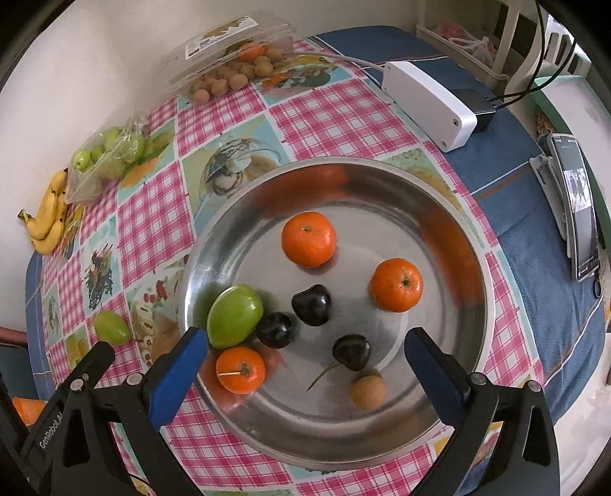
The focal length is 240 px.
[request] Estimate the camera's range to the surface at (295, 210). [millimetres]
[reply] About 190 millimetres
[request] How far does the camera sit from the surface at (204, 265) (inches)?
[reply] About 6.9 inches
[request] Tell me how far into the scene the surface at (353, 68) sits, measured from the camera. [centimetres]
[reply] About 22.5 centimetres
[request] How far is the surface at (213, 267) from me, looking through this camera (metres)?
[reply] About 0.181 metres
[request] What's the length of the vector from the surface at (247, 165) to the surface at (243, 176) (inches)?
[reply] About 0.5 inches
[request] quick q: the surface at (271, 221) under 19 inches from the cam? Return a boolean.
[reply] True
